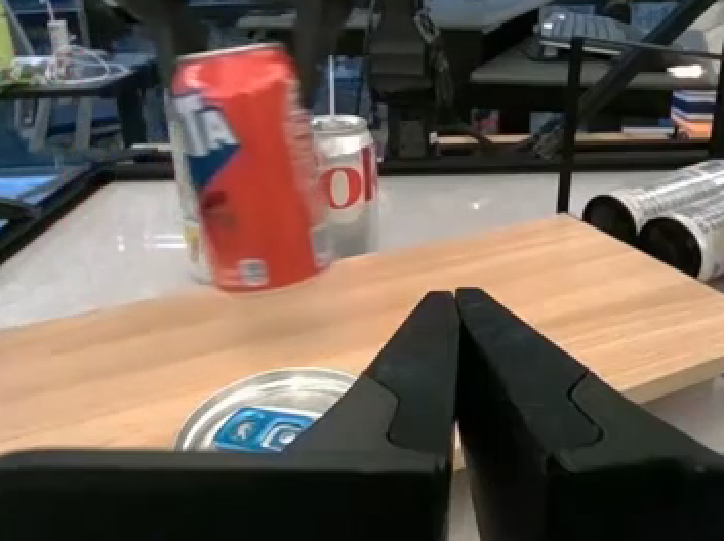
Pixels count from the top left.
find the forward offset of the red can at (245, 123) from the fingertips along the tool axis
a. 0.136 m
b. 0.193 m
b
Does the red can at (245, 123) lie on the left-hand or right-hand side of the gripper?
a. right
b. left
b
